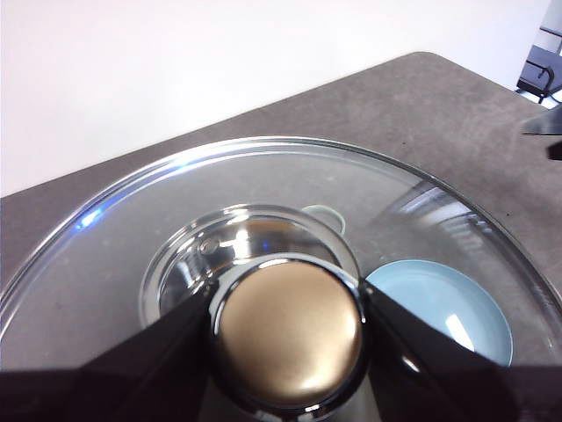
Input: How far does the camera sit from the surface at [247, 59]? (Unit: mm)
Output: 827 mm or so.
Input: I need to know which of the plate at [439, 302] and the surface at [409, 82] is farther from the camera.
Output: It would be the surface at [409, 82].
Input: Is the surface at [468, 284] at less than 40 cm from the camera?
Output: No.
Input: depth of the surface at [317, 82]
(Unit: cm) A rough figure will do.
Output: Roughly 98 cm.
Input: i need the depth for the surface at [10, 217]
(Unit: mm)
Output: That's 687 mm.
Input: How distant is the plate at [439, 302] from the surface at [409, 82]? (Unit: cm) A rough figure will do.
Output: It's about 63 cm.
